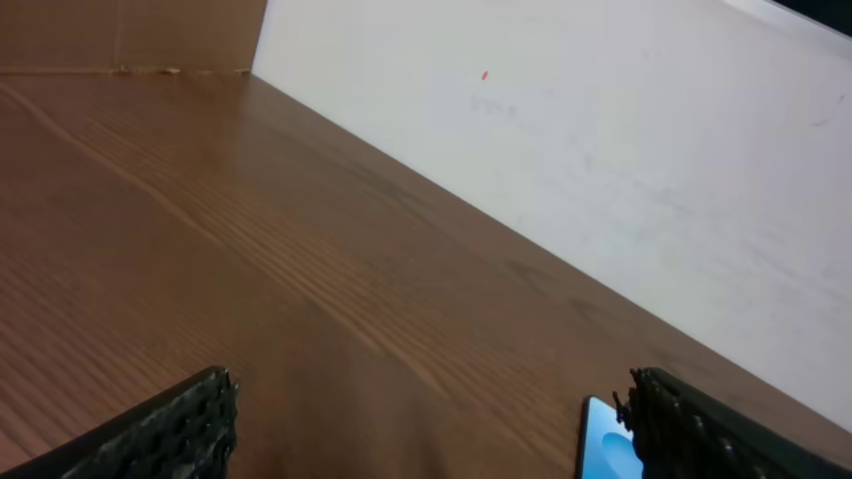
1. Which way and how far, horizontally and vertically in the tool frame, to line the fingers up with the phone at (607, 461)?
5.4 in right, 8.9 in down
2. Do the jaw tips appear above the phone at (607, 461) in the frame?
yes
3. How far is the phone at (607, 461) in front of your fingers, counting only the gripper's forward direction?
5.9 in
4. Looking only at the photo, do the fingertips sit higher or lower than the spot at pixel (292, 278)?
lower
